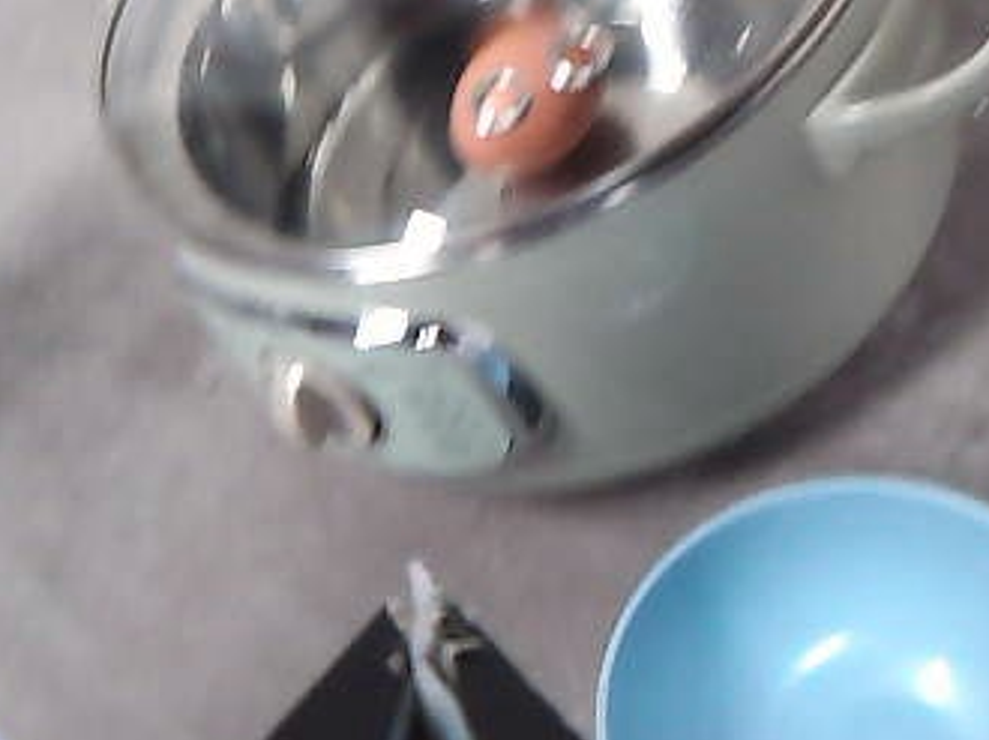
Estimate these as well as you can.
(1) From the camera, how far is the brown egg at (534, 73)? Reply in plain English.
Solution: 12.9 in or so.
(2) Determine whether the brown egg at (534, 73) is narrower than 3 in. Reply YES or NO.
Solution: YES
